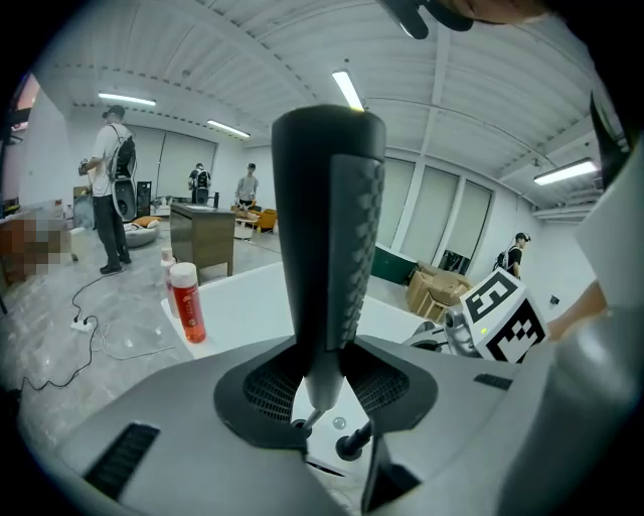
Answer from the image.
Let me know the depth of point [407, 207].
2.95 m
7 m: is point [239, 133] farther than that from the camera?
no
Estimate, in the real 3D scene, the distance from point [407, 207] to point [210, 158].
5.99 m
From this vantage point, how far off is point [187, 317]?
0.28 m
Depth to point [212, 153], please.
3.76 m
